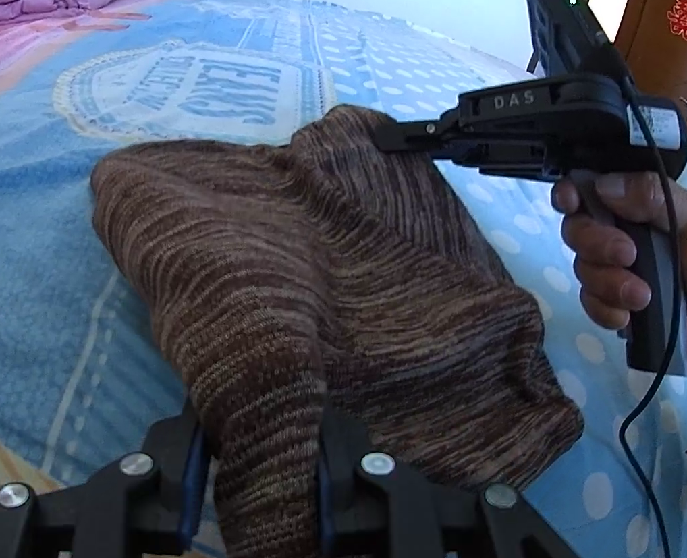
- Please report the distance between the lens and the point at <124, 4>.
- 70.7 cm
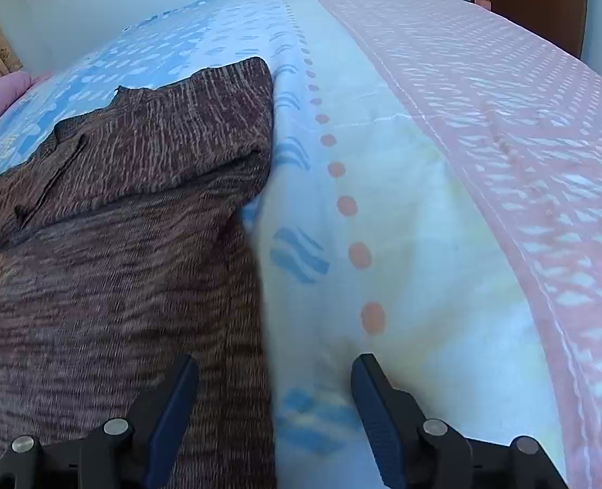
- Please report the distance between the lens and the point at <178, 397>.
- 8.2 cm
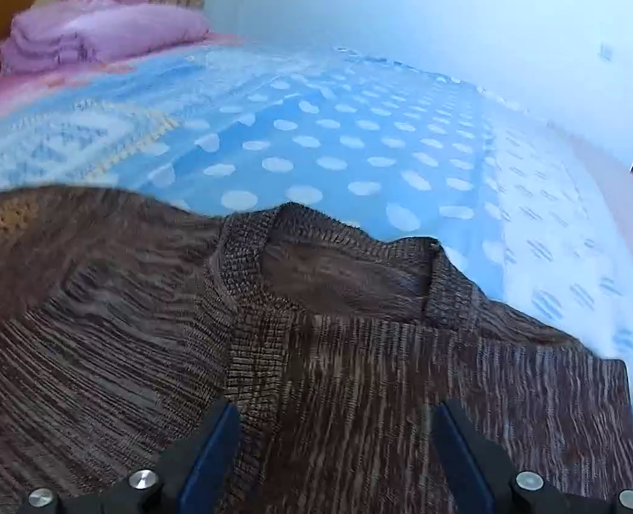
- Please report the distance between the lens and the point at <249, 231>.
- 25.6 cm
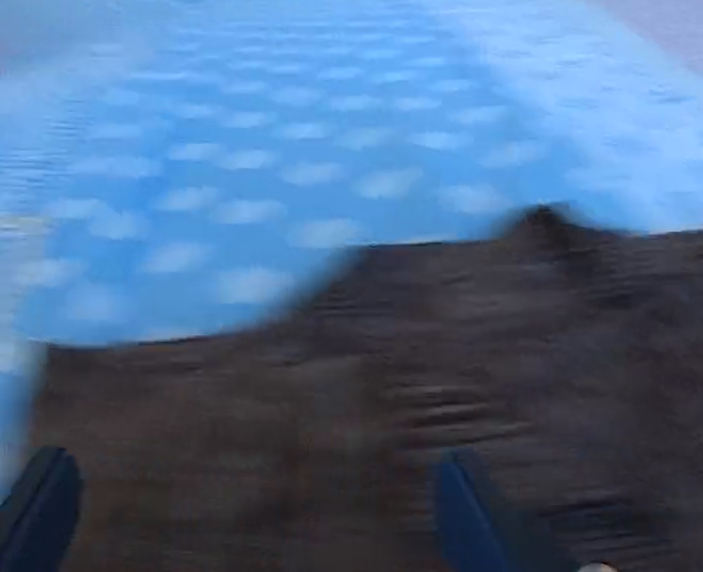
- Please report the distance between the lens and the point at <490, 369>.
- 23.9 cm
